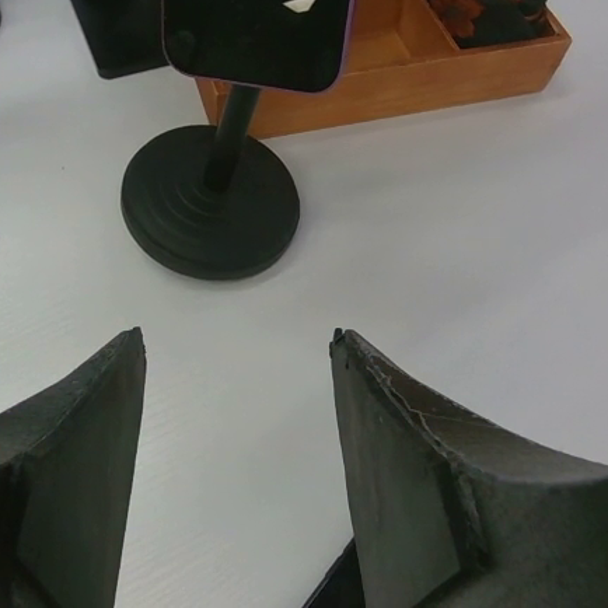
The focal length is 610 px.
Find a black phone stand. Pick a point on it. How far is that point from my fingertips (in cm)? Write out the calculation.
Where the fingertips would meet: pixel (238, 342), depth ≈ 15.0 cm
Black phone stand: pixel (209, 191), depth ≈ 37.6 cm
Forward = object depth - fingertip depth = 37.6 - 15.0 = 22.6 cm
Right of the fingertips ≈ -2.0 cm
Down from the fingertips ≈ -6.8 cm
Straight-line distance = √(forward² + right² + down²) = √(22.6² + (-2.0)² + (-6.8)²) = 23.7 cm
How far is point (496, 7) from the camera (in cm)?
39.4
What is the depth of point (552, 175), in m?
0.423
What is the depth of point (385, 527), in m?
0.093
